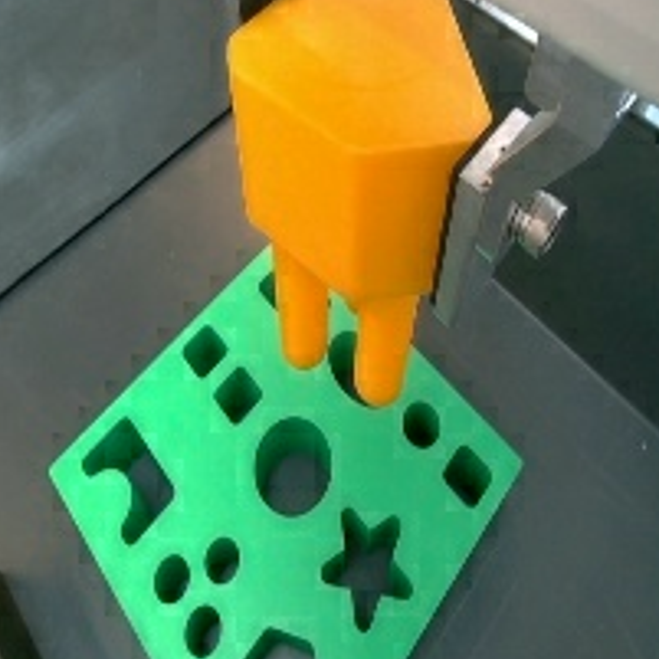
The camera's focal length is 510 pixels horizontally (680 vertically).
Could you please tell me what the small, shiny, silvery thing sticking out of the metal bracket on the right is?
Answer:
A metal screw or bolt
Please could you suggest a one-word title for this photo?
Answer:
Cutouts
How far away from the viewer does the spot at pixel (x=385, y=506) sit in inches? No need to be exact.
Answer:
The camera sees the spot at pixel (x=385, y=506) at a depth of 13 inches.
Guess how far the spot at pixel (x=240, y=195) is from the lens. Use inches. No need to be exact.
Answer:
Looking through the camera, the spot at pixel (x=240, y=195) is about 20 inches away.
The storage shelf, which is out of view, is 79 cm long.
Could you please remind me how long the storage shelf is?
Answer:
The storage shelf is 79 cm long.
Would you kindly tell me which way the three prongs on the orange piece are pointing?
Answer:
The orange piece has only two visible prongs, and they point downward.
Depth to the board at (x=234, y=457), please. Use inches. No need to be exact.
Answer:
The distance from the camera to the board at (x=234, y=457) is 14 inches.
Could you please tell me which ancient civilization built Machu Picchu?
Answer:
Machu Picchu was built by the Inca civilization.
